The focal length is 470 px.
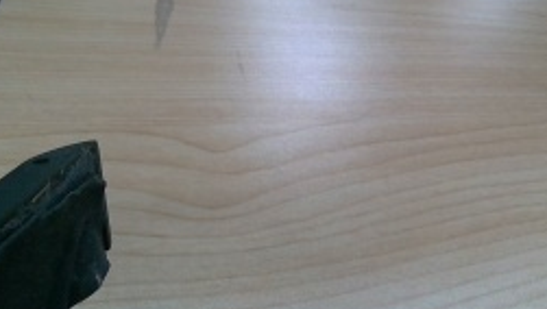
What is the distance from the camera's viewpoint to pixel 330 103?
196mm

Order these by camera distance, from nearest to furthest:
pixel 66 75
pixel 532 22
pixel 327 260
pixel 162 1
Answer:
pixel 327 260 → pixel 66 75 → pixel 162 1 → pixel 532 22

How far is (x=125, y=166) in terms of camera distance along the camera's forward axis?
6.31 inches

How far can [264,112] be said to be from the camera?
18.8 cm

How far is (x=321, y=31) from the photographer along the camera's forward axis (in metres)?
0.236

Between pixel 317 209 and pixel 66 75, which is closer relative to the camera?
pixel 317 209

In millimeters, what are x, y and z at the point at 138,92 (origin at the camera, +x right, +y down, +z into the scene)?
(-53, -24, 188)

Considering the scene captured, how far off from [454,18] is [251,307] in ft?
0.689

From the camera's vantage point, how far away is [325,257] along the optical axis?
0.143m

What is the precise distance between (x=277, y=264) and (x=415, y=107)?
0.326 ft

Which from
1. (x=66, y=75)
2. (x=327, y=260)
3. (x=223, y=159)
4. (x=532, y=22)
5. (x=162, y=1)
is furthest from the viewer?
(x=532, y=22)

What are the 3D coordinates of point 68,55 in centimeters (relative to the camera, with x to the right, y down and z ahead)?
(-8.5, -4.1, 20.0)

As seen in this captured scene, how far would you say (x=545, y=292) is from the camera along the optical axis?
0.462ft

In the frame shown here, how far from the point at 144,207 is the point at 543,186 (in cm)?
14.4

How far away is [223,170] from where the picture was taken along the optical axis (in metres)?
0.163

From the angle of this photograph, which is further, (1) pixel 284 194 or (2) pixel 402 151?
(2) pixel 402 151

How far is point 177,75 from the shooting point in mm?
198

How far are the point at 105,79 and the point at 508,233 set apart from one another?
161 mm

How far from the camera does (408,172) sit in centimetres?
17.2

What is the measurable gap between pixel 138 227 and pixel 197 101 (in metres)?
0.062

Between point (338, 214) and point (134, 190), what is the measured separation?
6.7 centimetres

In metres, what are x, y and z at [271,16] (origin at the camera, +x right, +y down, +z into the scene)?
(-0.001, -0.071, 0.242)

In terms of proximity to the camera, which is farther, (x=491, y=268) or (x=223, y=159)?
(x=223, y=159)
